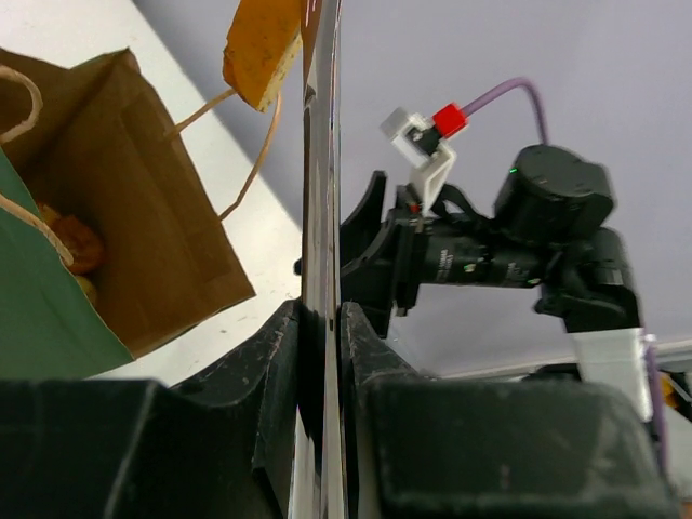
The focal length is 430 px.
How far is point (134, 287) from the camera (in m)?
0.41
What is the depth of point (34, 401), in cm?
3.3
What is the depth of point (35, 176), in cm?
41.9
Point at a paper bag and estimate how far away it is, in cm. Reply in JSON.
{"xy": [100, 159], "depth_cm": 36.8}
